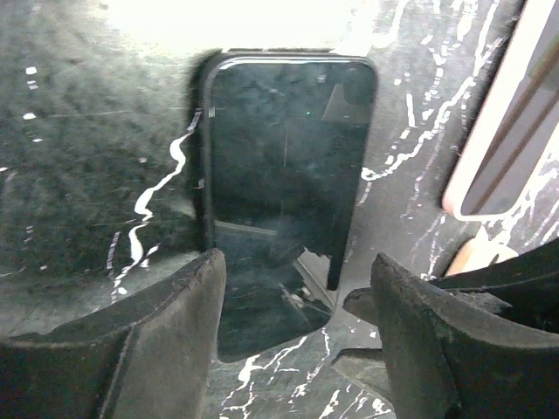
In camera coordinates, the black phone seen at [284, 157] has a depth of 145 mm.
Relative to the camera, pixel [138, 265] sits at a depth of 148 mm.
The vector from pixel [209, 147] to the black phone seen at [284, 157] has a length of 30 mm.
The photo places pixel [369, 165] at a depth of 182 mm.
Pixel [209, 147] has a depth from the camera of 131 mm.
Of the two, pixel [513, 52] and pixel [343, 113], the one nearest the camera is pixel [343, 113].
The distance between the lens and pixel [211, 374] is 198 mm.
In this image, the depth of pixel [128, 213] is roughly 136 mm.
